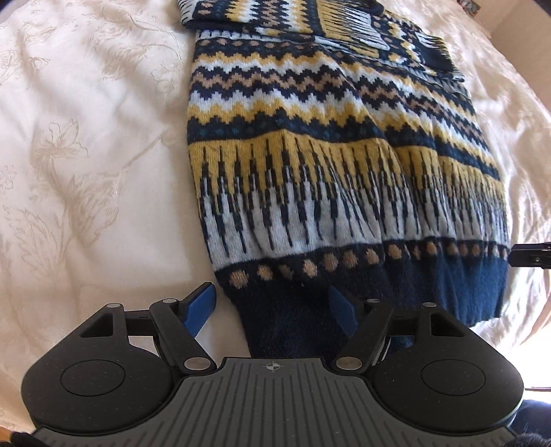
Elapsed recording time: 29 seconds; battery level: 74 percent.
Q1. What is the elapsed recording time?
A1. The elapsed recording time is 29 seconds.

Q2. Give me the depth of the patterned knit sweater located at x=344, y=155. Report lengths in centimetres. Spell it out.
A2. eighteen centimetres

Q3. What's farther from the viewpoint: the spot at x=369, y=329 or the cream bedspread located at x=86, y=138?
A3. the cream bedspread located at x=86, y=138

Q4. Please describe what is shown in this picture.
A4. A navy, cream and mustard patterned textile lies on a wrinkled cream fabric surface, with a black gripper visible at the bottom of the view.

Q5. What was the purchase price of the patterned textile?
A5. Cannot be determined from the photo.

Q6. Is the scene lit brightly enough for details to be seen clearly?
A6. Yes, it is well lit.

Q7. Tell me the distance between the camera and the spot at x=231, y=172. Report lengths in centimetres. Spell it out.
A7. sixteen centimetres

